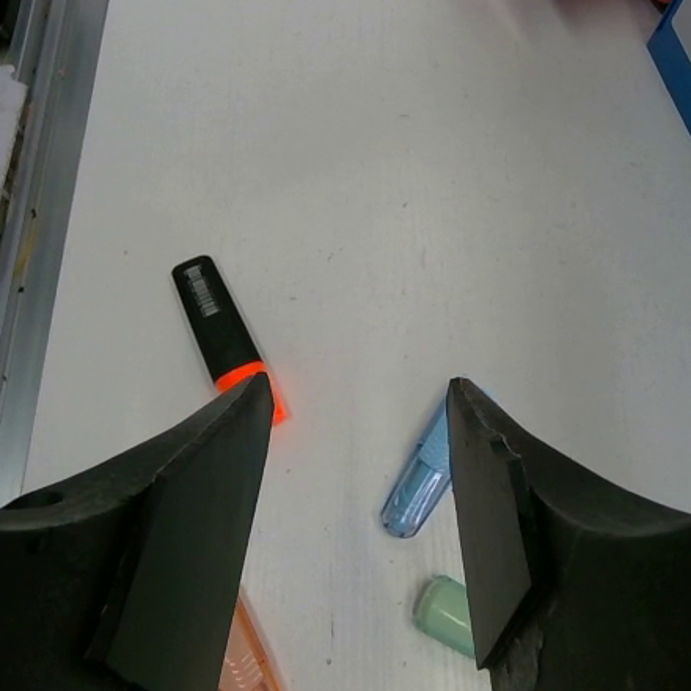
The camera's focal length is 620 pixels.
In the frame, is the highlighter near [231, 355] to the right or to the left of the blue marker near [423, 481]?
Left
If you start at the blue marker near [423, 481] and move toward the highlighter near [231, 355] in the picture, do you go down or up?
Up
